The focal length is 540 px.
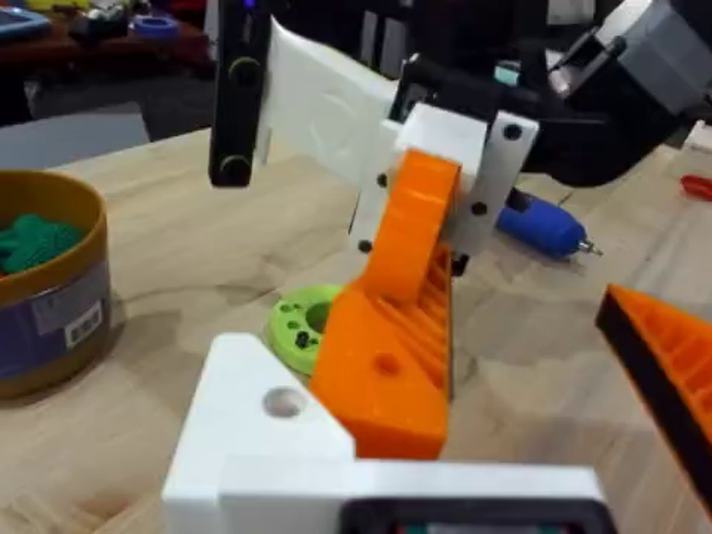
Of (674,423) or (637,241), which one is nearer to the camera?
(674,423)

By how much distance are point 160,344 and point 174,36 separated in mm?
1336

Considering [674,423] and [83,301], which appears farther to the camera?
[83,301]

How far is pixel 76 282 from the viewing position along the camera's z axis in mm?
314

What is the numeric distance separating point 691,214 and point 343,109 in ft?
1.893

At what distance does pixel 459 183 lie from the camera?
0.579 ft

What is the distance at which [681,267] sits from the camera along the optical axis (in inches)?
22.03

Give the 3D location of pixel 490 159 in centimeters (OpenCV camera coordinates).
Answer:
(5.6, -4.5, 22.8)

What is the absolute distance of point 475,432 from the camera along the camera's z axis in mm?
355

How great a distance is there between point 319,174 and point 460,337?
29.5 centimetres

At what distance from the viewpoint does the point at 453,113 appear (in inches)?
8.78

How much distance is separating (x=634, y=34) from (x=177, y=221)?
15.76 inches

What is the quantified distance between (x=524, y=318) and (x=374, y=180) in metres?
0.268

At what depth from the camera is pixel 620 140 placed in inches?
12.28

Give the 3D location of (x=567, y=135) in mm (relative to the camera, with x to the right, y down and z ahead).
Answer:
(118, -73, 303)

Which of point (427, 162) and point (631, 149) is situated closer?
point (427, 162)

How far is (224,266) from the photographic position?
18.45 inches

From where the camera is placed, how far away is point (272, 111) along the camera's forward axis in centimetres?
31.6

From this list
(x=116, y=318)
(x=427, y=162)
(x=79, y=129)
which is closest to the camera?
(x=427, y=162)

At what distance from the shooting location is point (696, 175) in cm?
75.2

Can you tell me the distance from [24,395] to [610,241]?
55.7 centimetres

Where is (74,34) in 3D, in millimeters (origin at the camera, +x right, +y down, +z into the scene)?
(-698, -576, 1341)

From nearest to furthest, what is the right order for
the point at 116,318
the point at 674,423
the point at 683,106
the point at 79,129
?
the point at 674,423
the point at 683,106
the point at 116,318
the point at 79,129
